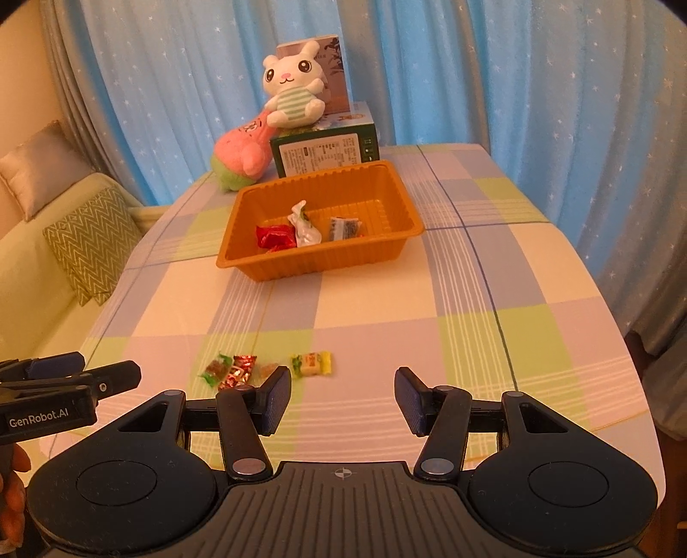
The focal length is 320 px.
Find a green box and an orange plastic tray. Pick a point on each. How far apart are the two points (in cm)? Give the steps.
Green box: pixel (342, 138), depth ≈ 55.3 cm
Orange plastic tray: pixel (368, 192), depth ≈ 54.6 cm
Offset across the image ≈ 12.3 cm
Depth offset = 55.3 - 54.6 = 0.7 cm
Total distance = √(offset across the image² + depth offset²) = √(12.3² + 0.7²) = 12.3 cm
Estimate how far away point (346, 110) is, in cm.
63.1
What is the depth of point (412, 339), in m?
0.351
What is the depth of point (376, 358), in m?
0.341
